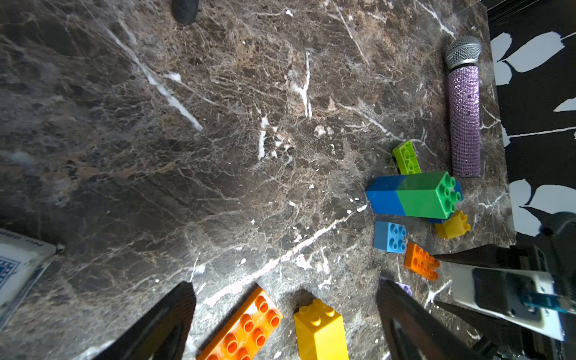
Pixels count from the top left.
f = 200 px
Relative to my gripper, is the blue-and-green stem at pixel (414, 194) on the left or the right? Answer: Right, I think.
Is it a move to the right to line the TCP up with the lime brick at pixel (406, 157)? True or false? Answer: true
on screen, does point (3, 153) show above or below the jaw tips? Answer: Point (3, 153) appears above the jaw tips in the picture.
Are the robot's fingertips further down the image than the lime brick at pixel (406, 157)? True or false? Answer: True.
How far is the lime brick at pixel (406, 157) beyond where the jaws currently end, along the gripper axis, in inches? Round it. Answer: 8 inches forward.
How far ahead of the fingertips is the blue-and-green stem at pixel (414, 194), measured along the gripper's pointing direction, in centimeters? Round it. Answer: That'd be 11 centimeters.
